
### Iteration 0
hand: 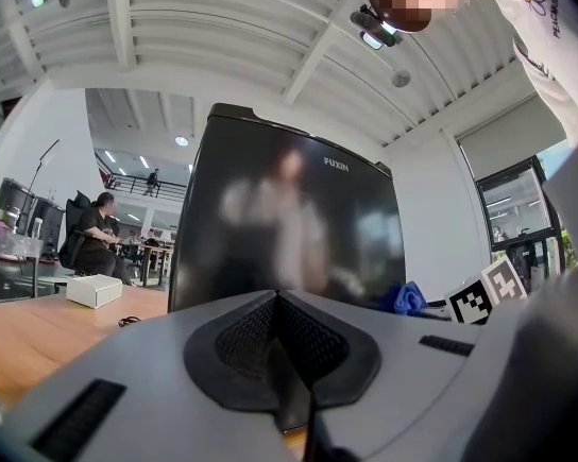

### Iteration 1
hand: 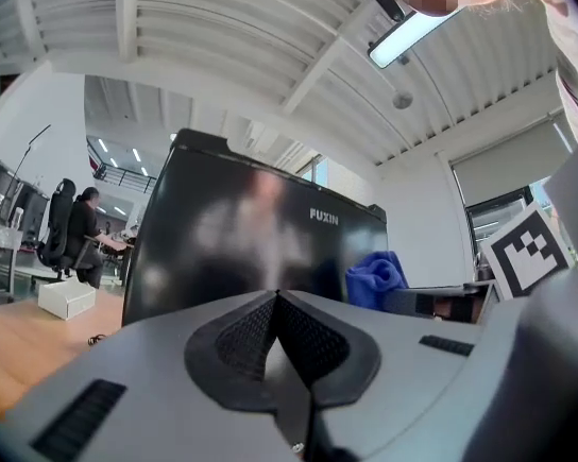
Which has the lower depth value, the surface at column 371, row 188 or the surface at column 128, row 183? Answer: the surface at column 371, row 188
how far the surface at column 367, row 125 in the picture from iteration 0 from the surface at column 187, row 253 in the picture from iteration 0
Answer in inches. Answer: 107.9 in
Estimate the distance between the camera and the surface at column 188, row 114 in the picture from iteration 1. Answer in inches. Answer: 159.4 in
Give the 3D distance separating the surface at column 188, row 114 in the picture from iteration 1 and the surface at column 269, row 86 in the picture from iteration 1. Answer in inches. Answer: 191.1 in
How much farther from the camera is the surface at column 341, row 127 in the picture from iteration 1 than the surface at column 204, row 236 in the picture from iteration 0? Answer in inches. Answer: 67.9 in
